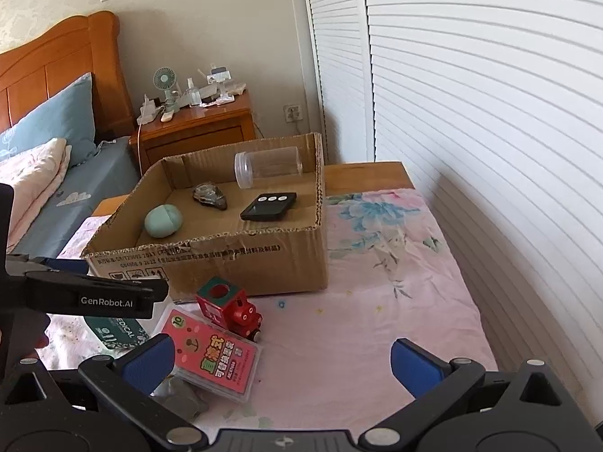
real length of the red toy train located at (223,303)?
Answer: 6.1 cm.
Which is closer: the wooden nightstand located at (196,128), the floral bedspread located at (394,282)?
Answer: The floral bedspread.
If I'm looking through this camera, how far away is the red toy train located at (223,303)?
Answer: 27.1 cm.
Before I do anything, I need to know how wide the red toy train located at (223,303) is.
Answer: 3.7 cm.
